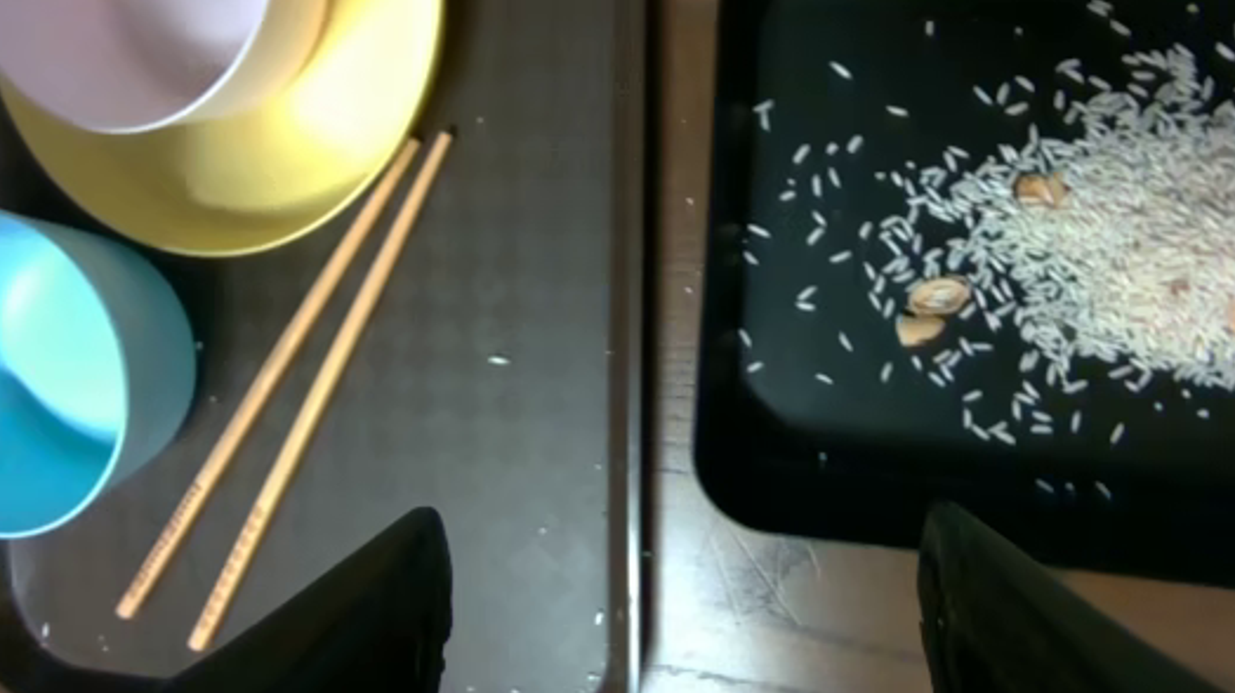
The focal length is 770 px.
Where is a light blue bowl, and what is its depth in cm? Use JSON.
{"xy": [55, 326], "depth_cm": 31.5}
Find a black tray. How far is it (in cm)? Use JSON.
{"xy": [830, 460], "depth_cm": 26.9}
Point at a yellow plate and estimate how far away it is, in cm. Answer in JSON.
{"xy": [213, 187], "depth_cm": 29.6}
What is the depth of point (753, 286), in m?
0.27
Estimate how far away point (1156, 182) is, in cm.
24.1
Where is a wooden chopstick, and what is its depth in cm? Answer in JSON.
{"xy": [342, 255], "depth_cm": 29.1}
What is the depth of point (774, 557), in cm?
27.8
